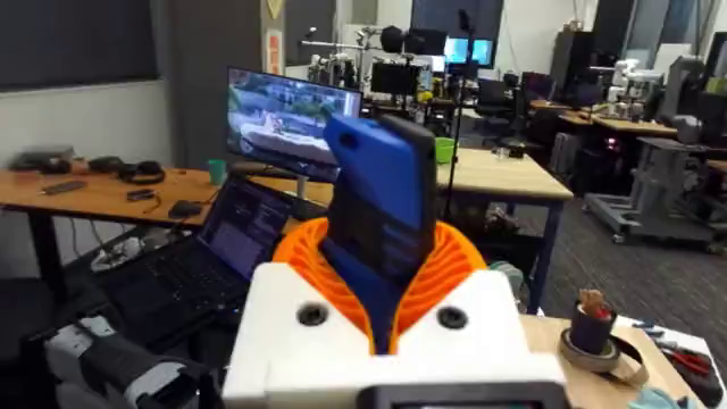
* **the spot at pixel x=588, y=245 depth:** 3.40 meters
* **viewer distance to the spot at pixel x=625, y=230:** 3.50 meters
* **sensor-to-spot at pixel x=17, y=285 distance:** 1.57 meters
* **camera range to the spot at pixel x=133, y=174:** 1.91 meters
